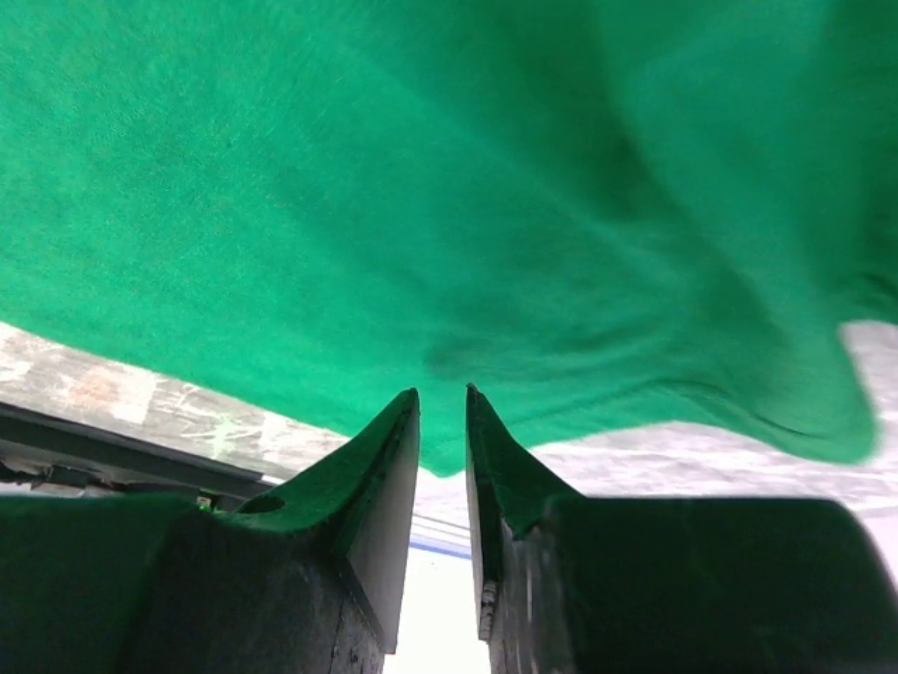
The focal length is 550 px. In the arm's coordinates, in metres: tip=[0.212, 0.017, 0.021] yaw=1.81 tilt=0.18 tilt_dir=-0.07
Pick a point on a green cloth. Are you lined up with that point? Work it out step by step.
Green cloth: at (612, 214)
Where the gripper would land: (443, 363)
Offset right in the image ≈ 0.033 m
Offset up in the image ≈ 0.063 m
Image right, in the arm's axes = (cos(yaw), sin(yaw)) = (cos(1.81), sin(1.81)) = (-0.237, 0.972)
Image up, in the arm's axes = (-sin(yaw), cos(yaw)) = (-0.972, -0.237)
Move = offset right · image right + offset up · image up = 0.033 · (-0.237, 0.972) + 0.063 · (-0.972, -0.237) = (-0.069, 0.017) m
Goal = tip + move = (0.212, 0.017) + (-0.069, 0.017) = (0.143, 0.034) m
Length of the move = √((-0.069)² + 0.017²) = 0.071 m
Lined up (within 0.02 m)? 0.071 ≥ 0.02, so no
